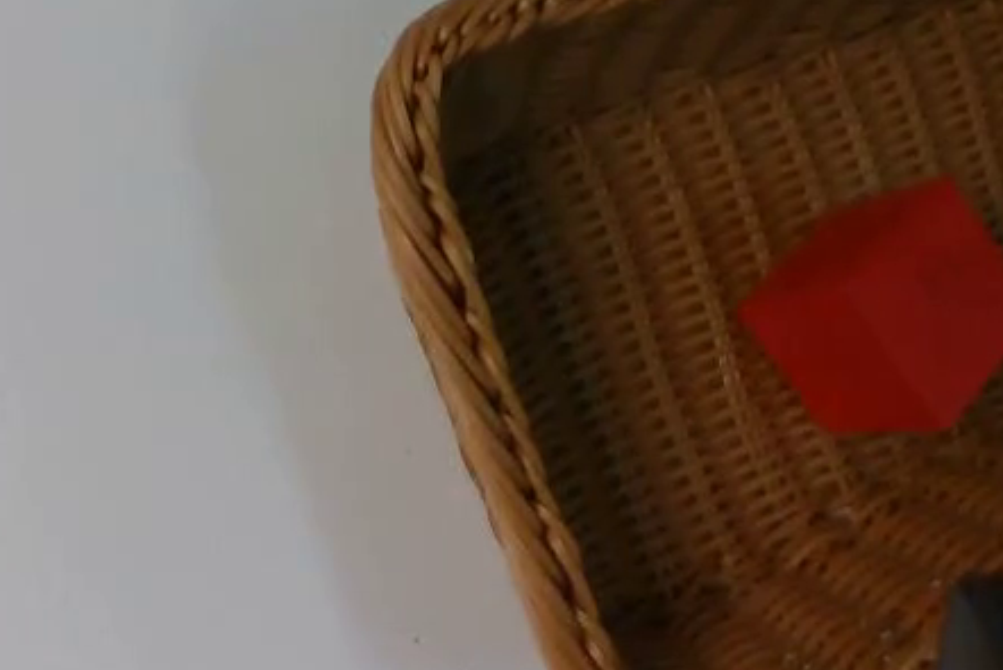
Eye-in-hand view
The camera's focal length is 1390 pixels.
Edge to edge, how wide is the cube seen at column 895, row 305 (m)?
0.067 m

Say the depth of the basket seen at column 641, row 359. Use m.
0.386 m

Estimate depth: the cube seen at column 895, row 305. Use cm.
36.1 cm

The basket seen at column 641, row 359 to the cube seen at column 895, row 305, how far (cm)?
7.0 cm

